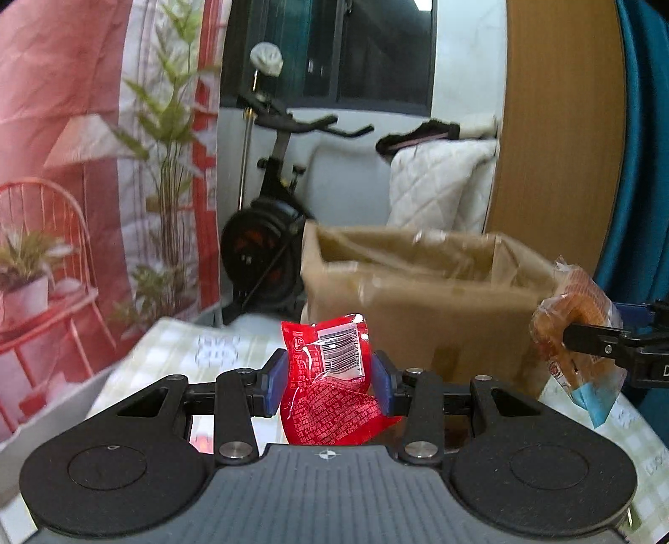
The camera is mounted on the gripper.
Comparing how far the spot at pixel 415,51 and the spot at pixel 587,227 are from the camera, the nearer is the spot at pixel 587,227.
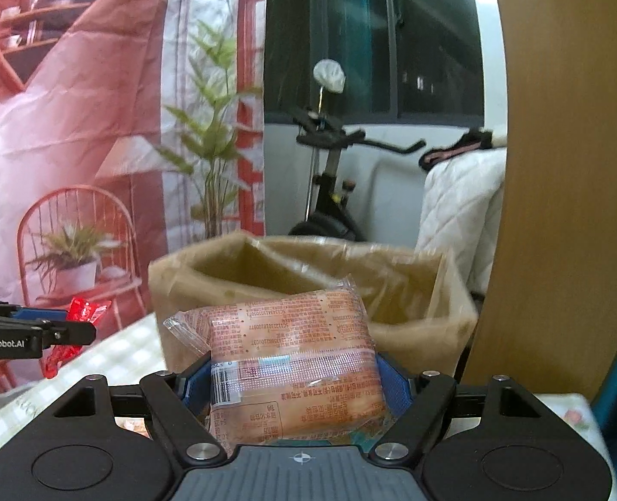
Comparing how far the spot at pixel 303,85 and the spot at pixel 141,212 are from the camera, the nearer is the spot at pixel 141,212.
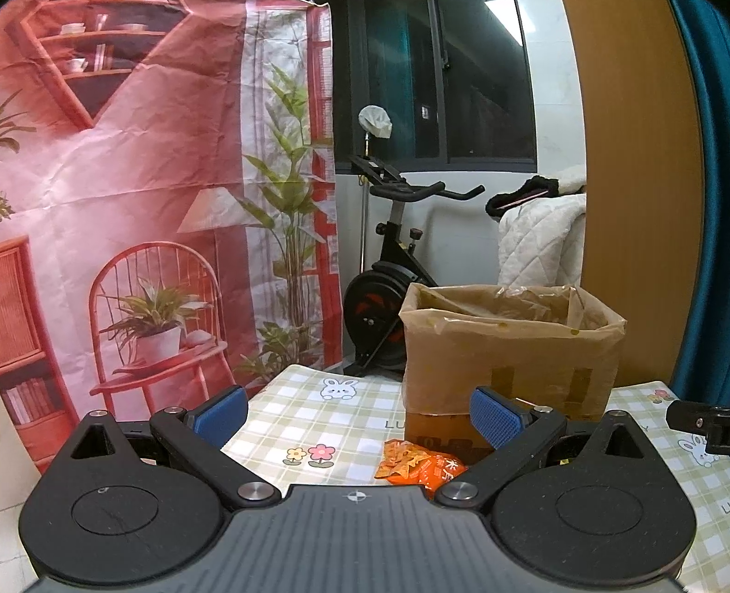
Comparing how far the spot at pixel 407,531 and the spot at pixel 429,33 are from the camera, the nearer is the spot at pixel 407,531.
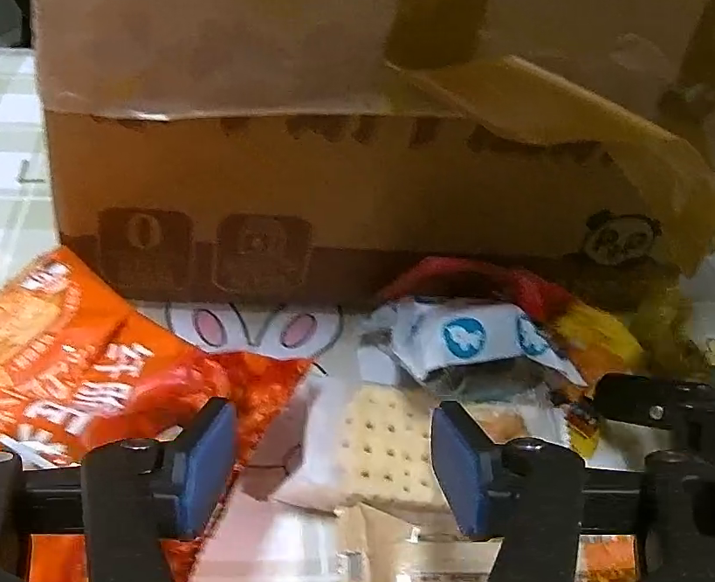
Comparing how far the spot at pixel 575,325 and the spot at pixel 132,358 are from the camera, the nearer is the spot at pixel 132,358.
